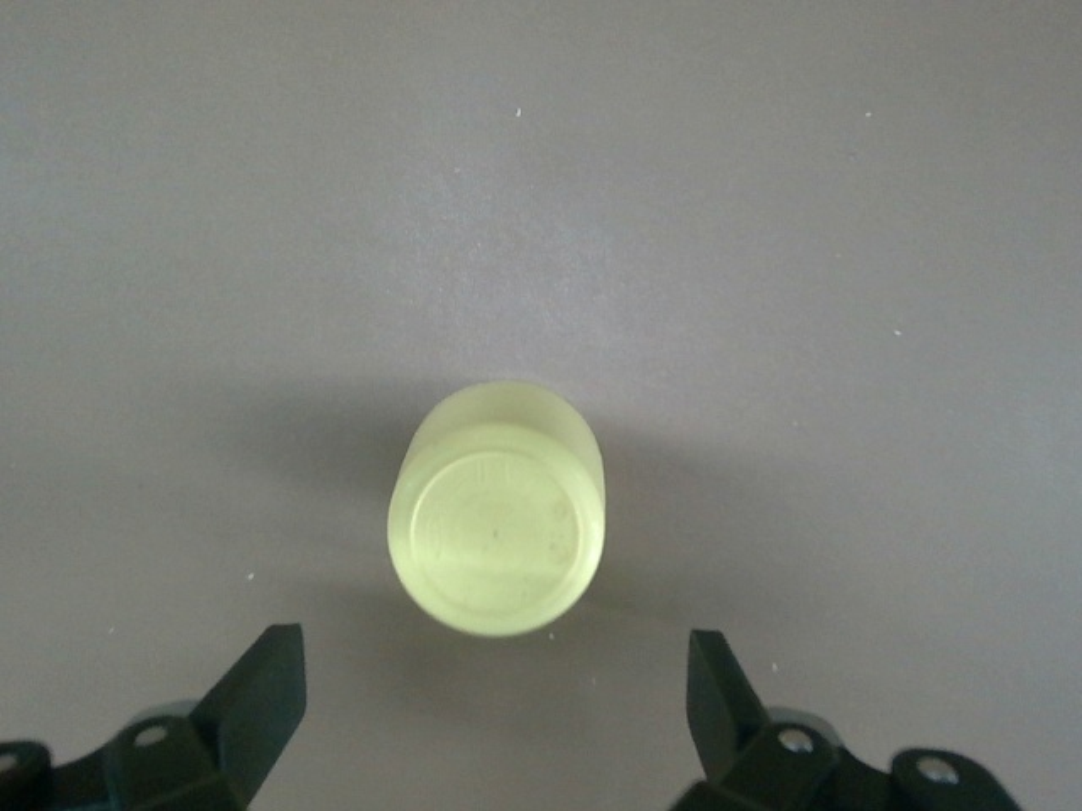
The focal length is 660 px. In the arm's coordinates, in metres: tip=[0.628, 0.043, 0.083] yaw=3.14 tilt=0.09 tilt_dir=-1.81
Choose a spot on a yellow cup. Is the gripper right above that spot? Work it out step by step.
Yellow cup: pixel (501, 526)
Where the gripper would land: (503, 635)
Gap right in the image: about 0.000 m
Gap up in the image: about 0.029 m
Image right, in the arm's axes = (cos(yaw), sin(yaw)) = (cos(3.14), sin(3.14)) = (-1.000, 0.002)
Image up, in the arm's axes = (-sin(yaw), cos(yaw)) = (-0.002, -1.000)
Move = gap right * image right + gap up * image up = 0.000 * (-1.000, 0.002) + 0.029 * (-0.002, -1.000) = (0.000, -0.029) m
New position = tip + move = (0.628, 0.043) + (0.000, -0.029) = (0.628, 0.014) m
Distance to move = sqrt(0.000^2 + (-0.029)^2) = 0.029 m
Lined up (within 0.02 m)? 0.029 >= 0.02, so no
